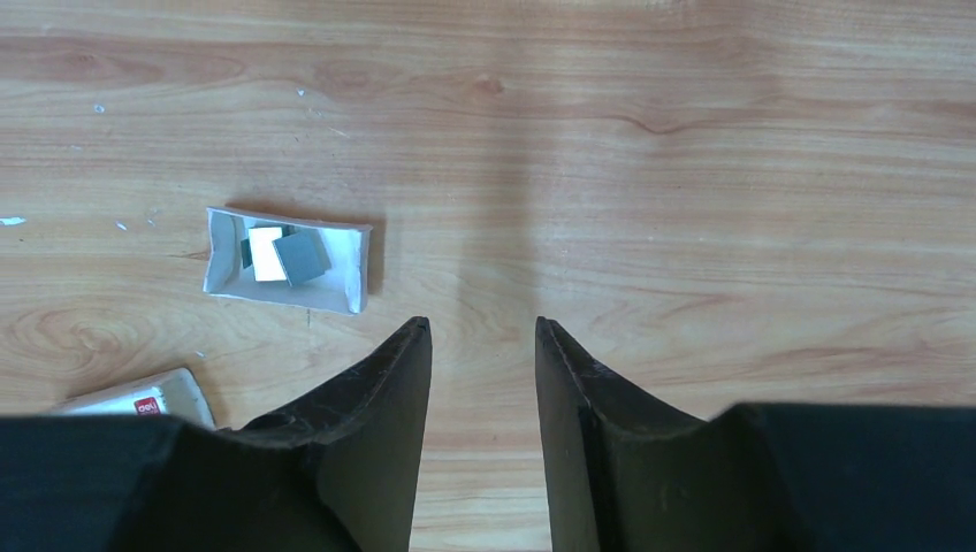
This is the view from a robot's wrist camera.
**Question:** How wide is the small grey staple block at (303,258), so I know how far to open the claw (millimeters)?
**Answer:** 15

